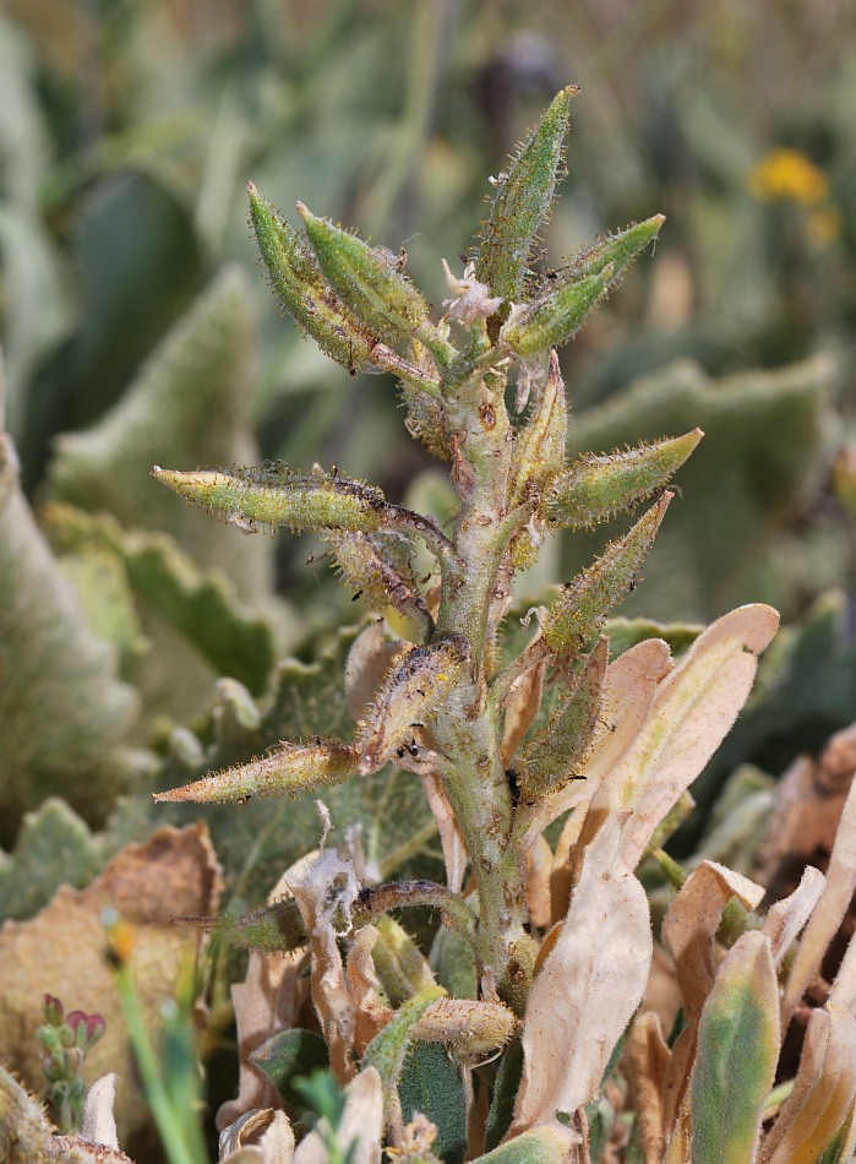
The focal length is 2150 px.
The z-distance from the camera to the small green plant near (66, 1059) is 15.5 cm.
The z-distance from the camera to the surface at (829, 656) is 21.4 cm.
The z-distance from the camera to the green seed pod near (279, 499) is 13.2 cm.
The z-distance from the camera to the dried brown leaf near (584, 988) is 13.8 cm.
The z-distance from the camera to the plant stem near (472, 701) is 13.8 cm.
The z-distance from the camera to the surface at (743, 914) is 15.1 cm.
